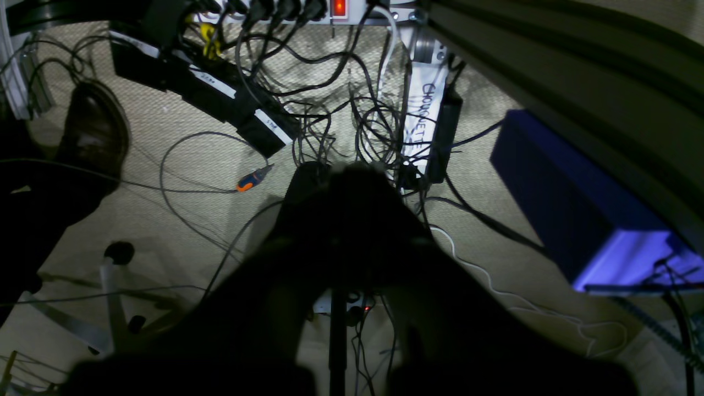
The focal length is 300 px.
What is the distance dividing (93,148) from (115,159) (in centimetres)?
4.4

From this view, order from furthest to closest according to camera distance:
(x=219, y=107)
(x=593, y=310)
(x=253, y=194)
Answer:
1. (x=593, y=310)
2. (x=253, y=194)
3. (x=219, y=107)

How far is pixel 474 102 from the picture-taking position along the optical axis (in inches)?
23.61

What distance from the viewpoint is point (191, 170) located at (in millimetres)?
696

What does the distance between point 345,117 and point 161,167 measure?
0.45 m

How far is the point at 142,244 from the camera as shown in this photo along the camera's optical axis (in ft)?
2.71

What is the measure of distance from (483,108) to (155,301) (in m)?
1.11

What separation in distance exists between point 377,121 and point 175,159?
1.531ft

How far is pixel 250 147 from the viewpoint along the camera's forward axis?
2.173ft

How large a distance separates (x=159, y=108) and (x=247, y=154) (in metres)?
0.19

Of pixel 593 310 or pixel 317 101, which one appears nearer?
pixel 317 101

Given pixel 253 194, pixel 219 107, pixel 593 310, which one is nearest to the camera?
pixel 219 107

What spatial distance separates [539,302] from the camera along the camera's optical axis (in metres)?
0.93

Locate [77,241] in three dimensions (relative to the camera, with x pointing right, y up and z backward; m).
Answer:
(-0.792, -0.113, -0.831)

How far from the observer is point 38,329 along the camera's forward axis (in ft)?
3.44

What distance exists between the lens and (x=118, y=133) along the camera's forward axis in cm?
63.3

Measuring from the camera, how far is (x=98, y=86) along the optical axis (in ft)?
1.93

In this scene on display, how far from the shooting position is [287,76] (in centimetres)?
57.0

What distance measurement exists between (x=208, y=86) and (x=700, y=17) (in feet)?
2.98

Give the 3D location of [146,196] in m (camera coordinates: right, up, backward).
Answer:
(-0.523, 0.012, -0.734)

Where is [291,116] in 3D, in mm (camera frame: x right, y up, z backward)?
(-130, 166, -587)

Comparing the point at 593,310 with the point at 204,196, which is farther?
the point at 593,310
